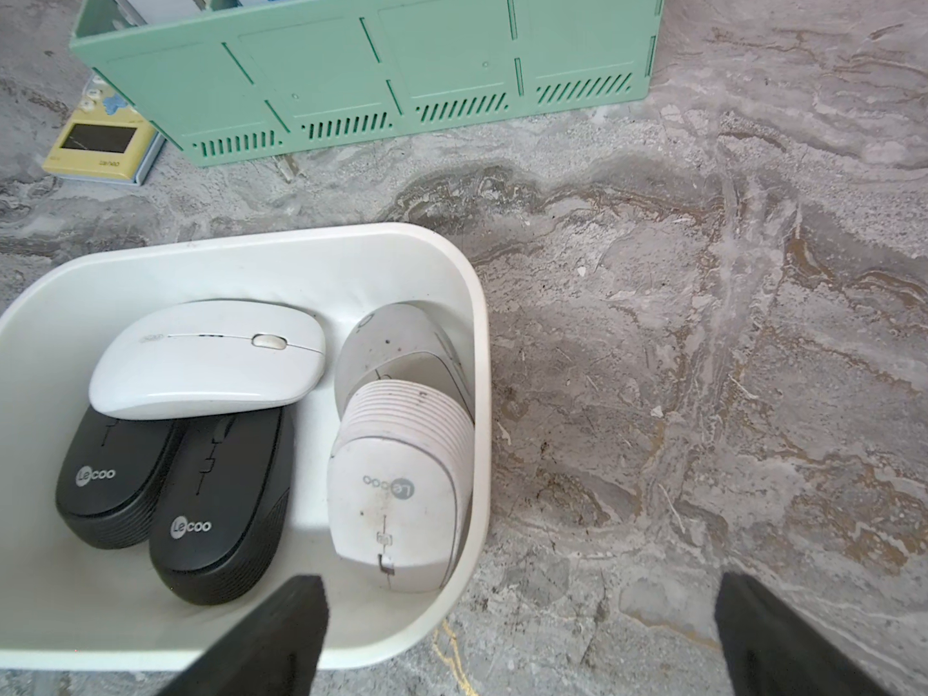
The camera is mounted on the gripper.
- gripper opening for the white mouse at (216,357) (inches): 2.3
